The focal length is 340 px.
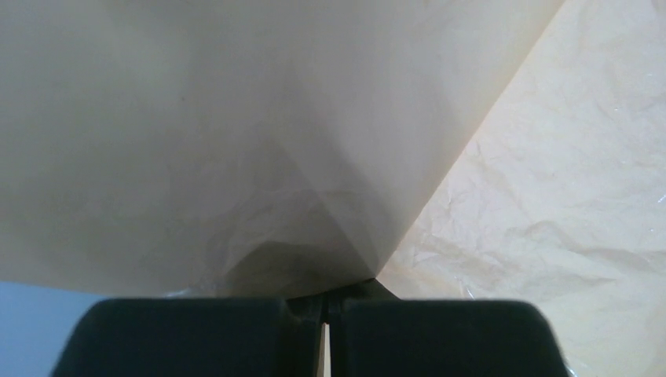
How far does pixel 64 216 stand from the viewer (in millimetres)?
124

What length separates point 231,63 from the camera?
126 millimetres

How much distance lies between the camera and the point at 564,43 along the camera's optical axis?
0.156 meters

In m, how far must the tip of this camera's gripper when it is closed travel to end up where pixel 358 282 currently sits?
0.063

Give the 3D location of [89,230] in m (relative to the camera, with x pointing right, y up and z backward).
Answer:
(-0.094, -0.015, -0.128)

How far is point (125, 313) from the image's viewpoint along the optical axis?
0.033 m

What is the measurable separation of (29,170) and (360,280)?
0.121 m

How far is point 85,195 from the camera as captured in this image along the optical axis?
125 mm

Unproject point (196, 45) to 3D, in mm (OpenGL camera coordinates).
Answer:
(-50, 54, -122)

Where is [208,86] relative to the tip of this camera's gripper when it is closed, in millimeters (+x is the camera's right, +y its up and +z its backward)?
(-46, 59, 22)

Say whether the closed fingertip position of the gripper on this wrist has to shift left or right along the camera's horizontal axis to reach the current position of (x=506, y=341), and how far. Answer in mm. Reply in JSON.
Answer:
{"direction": "right", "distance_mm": 18}

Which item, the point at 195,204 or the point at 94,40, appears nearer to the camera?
the point at 94,40

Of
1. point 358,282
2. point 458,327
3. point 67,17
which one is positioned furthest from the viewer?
point 67,17

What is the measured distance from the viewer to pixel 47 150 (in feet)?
0.383

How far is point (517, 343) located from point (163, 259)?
13.9 centimetres

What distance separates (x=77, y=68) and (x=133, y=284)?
0.273ft

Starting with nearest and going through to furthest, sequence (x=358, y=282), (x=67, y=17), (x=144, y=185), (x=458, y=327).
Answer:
(x=458, y=327), (x=358, y=282), (x=67, y=17), (x=144, y=185)

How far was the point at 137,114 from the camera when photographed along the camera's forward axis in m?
0.124

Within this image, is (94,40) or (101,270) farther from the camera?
(101,270)

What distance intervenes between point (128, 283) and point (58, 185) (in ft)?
0.148

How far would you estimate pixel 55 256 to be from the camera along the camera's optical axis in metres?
0.127

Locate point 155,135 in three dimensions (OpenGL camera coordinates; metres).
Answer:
(-0.068, 0.022, -0.128)

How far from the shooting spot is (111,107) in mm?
120

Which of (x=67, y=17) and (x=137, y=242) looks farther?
(x=137, y=242)

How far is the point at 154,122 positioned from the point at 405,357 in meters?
0.128

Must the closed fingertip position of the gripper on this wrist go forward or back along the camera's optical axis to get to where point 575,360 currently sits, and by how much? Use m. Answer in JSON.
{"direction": "forward", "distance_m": 0.066}
